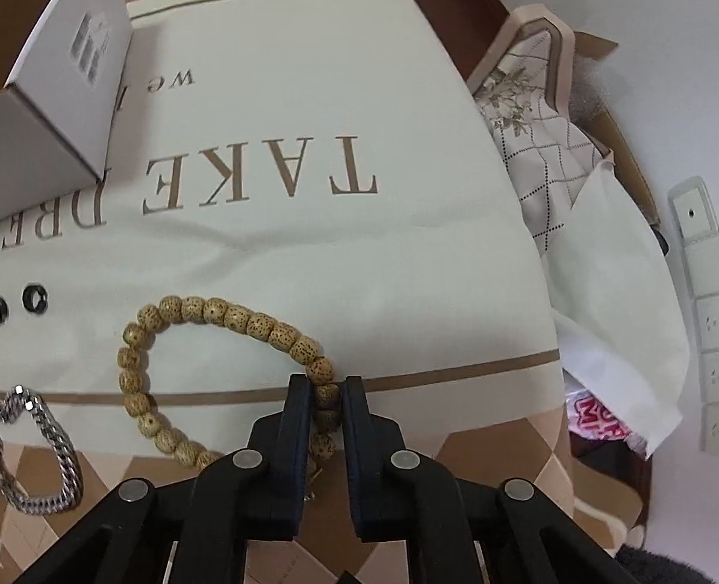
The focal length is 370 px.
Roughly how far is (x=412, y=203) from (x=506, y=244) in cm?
4.4

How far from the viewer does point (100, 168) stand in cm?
12.8

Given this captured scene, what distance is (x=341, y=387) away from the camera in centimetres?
12.0

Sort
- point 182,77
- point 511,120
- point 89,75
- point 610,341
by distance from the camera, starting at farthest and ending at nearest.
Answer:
point 511,120 → point 610,341 → point 182,77 → point 89,75

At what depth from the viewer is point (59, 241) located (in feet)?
0.406

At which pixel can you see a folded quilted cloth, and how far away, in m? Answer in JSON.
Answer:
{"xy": [536, 123], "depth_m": 0.479}

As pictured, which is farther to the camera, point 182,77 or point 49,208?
point 182,77

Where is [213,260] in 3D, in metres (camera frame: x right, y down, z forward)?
(-0.054, -0.012, 0.131)

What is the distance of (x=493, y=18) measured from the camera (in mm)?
771

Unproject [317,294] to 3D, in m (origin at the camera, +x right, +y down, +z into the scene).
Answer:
(-0.015, 0.001, 0.134)

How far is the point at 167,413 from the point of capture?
11.8 cm

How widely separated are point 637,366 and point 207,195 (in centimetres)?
52.8

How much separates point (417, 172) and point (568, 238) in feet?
1.245

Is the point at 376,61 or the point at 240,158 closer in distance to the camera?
the point at 240,158

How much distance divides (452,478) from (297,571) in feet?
0.290

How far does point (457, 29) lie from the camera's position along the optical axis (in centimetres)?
77.7

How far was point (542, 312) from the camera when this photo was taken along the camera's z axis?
0.146 meters

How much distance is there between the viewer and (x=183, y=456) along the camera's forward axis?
4.45 inches

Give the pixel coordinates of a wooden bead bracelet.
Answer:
(219, 311)
